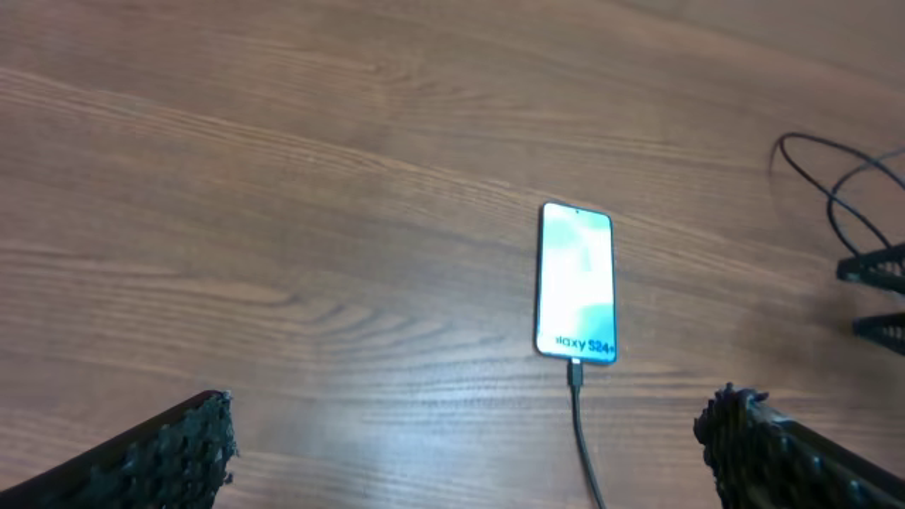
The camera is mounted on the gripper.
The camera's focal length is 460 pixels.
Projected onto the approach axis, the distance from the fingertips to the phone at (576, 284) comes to 306 mm.
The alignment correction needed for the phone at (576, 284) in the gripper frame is 115 mm right and 143 mm down.
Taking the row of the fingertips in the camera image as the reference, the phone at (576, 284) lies above it.
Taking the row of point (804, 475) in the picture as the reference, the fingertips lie above it.
